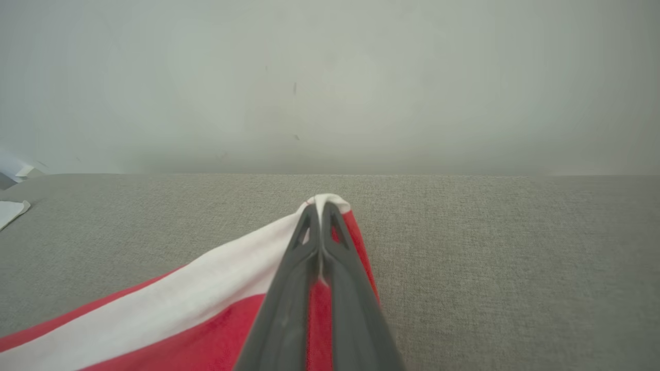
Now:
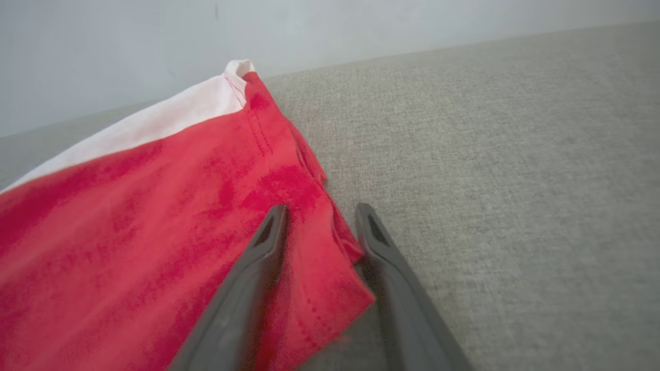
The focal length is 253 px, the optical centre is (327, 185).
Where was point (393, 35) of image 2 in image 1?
[454, 122]
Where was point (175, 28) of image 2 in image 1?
[249, 92]
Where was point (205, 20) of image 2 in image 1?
[278, 90]
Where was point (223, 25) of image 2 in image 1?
[293, 96]
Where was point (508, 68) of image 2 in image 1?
[575, 244]
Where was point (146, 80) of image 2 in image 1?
[215, 127]
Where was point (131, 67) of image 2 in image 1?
[204, 116]
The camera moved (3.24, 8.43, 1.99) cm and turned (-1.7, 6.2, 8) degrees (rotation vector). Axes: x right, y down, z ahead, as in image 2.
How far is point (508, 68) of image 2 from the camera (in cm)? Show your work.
Match in image 1: (575, 244)
Lens distortion: too large to triangulate
Depth by eye ≈ 15.2 cm
